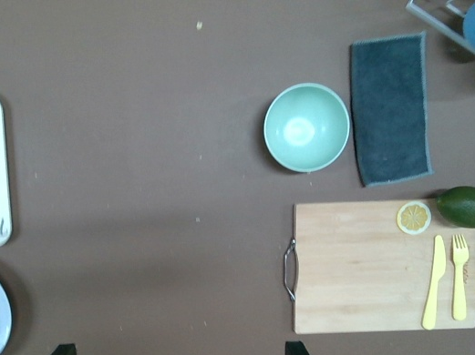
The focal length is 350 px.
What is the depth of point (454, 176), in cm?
60.4
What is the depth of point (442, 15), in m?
0.571
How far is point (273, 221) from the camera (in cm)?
61.8
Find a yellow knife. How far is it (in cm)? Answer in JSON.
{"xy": [438, 261], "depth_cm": 61.7}
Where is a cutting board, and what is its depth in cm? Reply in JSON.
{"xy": [362, 281], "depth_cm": 62.6}
